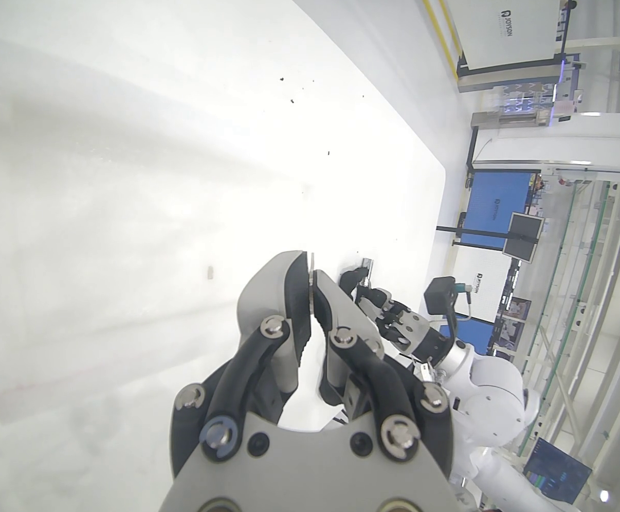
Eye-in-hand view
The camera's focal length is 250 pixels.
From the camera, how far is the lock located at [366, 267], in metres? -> Close to 0.436 m.
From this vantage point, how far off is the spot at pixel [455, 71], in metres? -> It's roughly 3.072 m from the lens.
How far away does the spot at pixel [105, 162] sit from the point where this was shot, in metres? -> 0.138 m or so.
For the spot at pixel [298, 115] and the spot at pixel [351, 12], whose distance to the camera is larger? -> The spot at pixel [351, 12] is farther.
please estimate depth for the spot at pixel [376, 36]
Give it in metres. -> About 1.701 m from the camera.
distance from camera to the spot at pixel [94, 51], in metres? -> 0.130 m.
